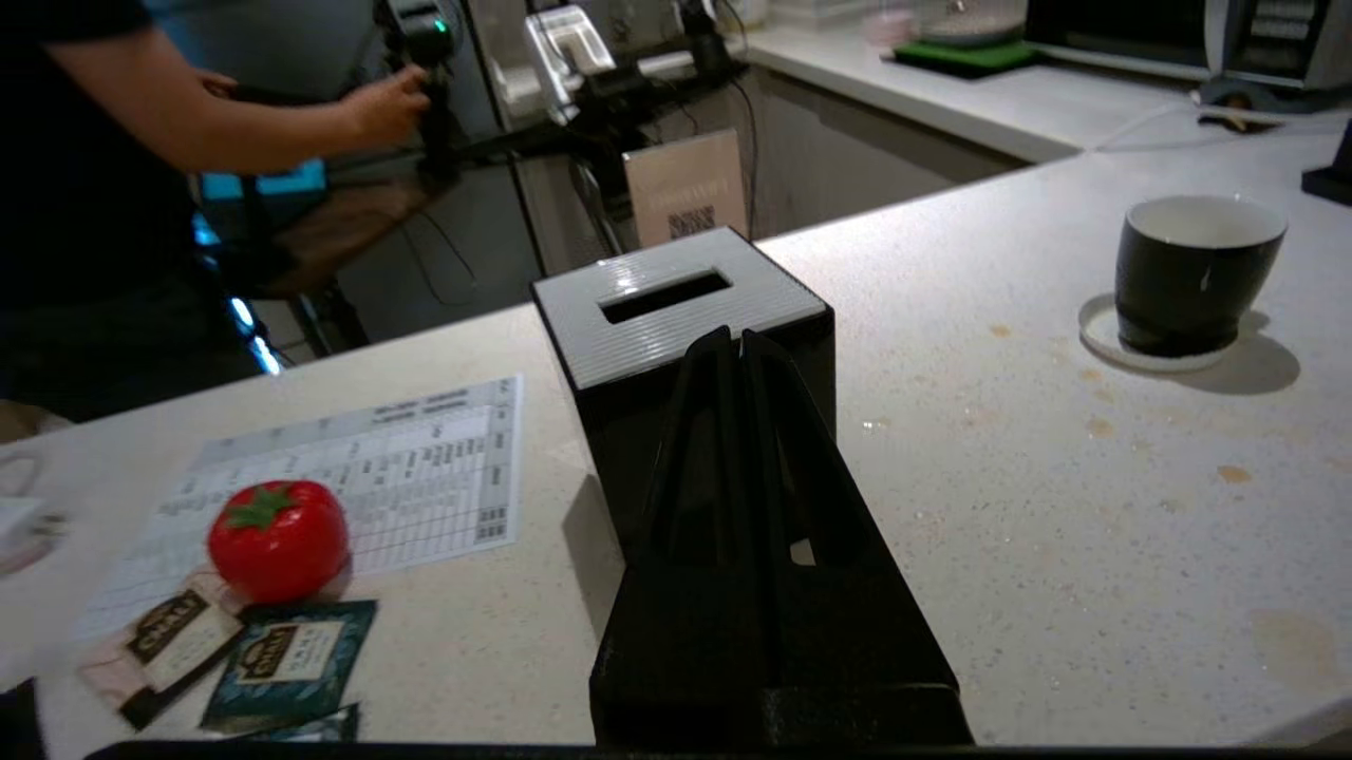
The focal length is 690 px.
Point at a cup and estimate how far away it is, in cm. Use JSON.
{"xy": [1180, 223], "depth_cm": 50.4}
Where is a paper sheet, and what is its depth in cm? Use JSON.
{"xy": [415, 460], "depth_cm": 53.1}
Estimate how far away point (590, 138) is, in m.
1.450
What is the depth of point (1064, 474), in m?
0.438
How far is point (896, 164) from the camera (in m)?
1.320
